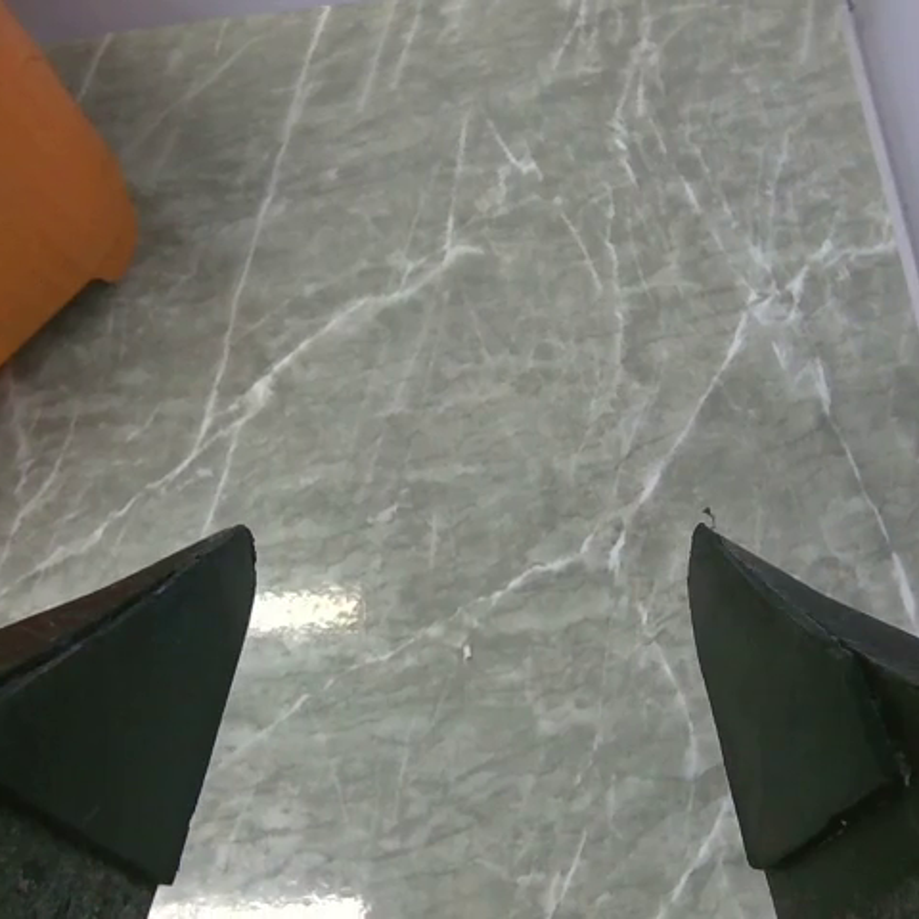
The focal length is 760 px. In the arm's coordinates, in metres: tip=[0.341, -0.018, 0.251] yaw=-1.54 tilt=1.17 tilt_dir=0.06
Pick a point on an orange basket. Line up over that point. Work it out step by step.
Orange basket: at (0, 209)
Where the gripper would land: (525, 631)
Gap right in the image ≈ -0.236 m
Gap up in the image ≈ 0.182 m
Image right, in the arm's axes = (cos(yaw), sin(yaw)) = (cos(-1.54), sin(-1.54)) = (0.031, -1.000)
Image up, in the arm's axes = (-sin(yaw), cos(yaw)) = (1.000, 0.031)
Move = gap right × image right + gap up × image up = -0.236 × (0.031, -1.000) + 0.182 × (1.000, 0.031) = (0.175, 0.242) m
New position = tip + move = (0.341, -0.018) + (0.175, 0.242) = (0.516, 0.224) m
Length of the move = √(0.175² + 0.242²) = 0.299 m
Already lined up (within 0.02 m)? 0.299 ≥ 0.02, so no
